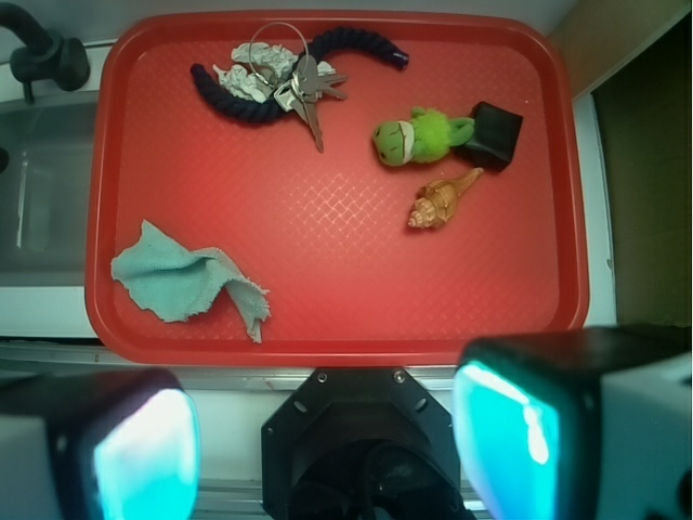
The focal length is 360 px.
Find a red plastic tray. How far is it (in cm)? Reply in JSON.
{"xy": [325, 324], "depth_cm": 29.1}
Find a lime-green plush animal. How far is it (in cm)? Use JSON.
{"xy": [417, 137], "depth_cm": 27.3}
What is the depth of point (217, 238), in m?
0.295
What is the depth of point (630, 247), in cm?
29.1
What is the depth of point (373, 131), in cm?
30.5
